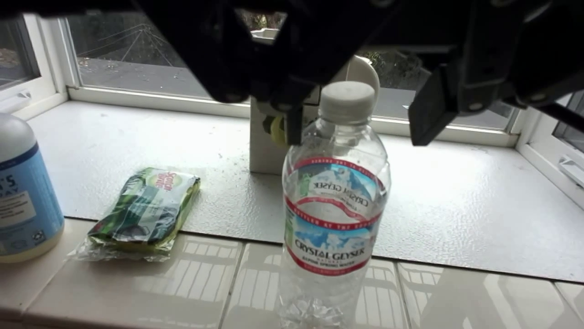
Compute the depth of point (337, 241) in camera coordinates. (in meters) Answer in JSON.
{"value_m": 0.251}
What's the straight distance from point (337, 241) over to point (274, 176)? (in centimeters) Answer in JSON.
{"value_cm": 34.3}
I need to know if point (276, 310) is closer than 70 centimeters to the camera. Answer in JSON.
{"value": true}
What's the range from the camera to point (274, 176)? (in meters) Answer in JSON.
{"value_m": 0.585}
